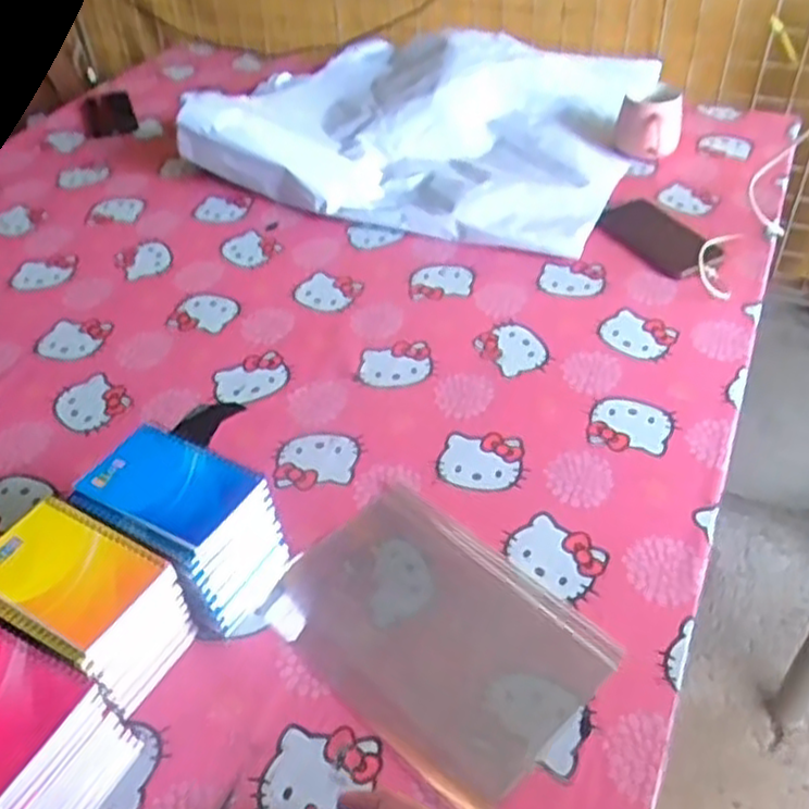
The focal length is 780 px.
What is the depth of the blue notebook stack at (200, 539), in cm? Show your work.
Edge pixels: (93, 467), (265, 626)
Physical span ~ 19.0 cm
Span in the image = sqrt((265 - 93)**2 + (626 - 467)**2) = 234 px
Depth = focal length * physical span / span in the image = 780 * 19.0 / 234 = 63.3 cm
